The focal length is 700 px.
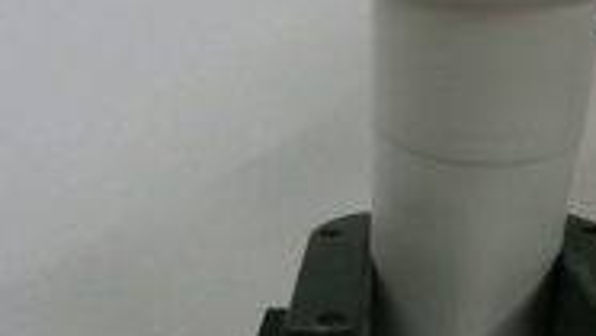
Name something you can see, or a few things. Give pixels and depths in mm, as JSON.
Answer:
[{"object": "white capped tube", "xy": [485, 94], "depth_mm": 65}]

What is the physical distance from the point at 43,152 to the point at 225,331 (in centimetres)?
7.4

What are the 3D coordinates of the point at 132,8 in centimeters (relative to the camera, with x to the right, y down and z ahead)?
(-5.2, -5.1, 23.8)

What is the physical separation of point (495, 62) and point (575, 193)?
0.451 ft

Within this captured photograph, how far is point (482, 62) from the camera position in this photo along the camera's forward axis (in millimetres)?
64

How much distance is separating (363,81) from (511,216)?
150 mm

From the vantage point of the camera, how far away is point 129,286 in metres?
0.166

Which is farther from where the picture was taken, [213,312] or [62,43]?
[62,43]

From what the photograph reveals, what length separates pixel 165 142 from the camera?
198mm

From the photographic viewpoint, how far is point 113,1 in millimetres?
240

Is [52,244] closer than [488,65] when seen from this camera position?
No

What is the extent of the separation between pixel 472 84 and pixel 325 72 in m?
0.156

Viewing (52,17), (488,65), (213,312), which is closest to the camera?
(488,65)

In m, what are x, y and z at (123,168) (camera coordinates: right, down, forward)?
(-0.045, 0.000, 0.192)

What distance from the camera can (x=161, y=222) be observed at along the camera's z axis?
179 mm

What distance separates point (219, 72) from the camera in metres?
0.218

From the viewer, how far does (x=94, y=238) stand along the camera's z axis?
17.6 cm

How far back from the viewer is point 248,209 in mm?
182
